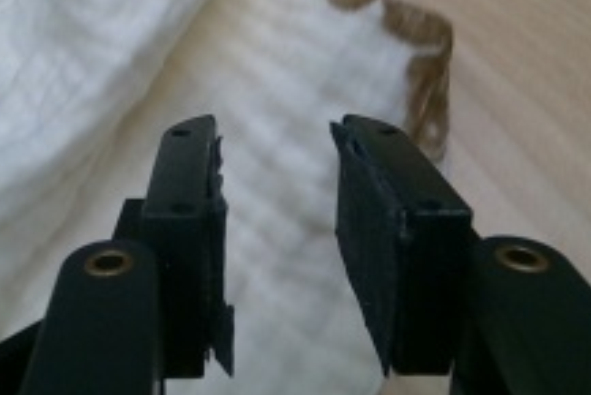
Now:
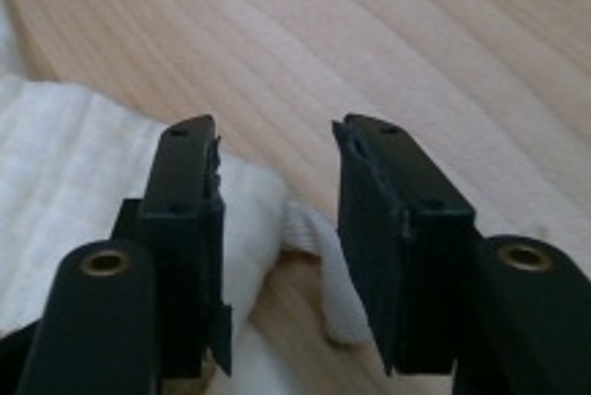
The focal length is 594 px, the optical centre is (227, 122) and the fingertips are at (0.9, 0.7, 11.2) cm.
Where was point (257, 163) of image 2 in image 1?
[271, 183]
